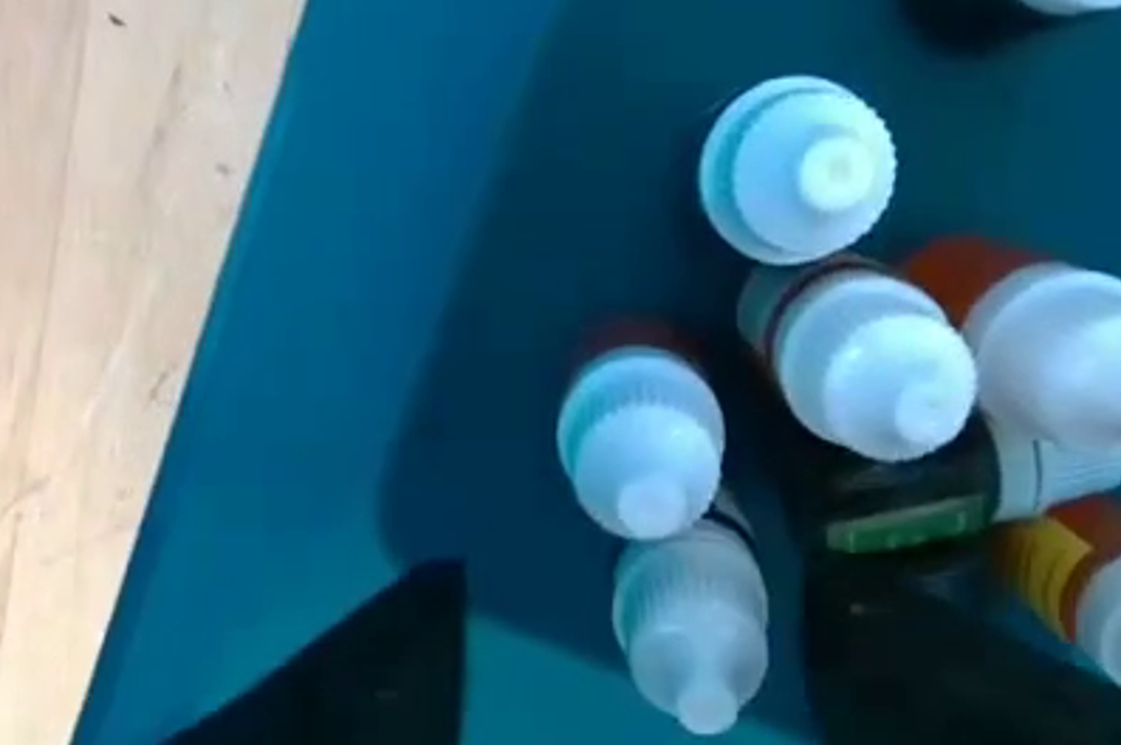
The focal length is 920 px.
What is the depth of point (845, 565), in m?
0.099
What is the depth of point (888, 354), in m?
0.086
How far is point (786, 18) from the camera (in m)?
0.111
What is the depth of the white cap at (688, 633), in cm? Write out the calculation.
Real span ≈ 1.6 cm
Edges: (626, 656), (767, 606)
Span in the image = √((767 − 626)² + (656 − 606)²) = 150 px
Depth = focal length × real span / span in the image = 920 × 1.6 / 150 = 9.8 cm
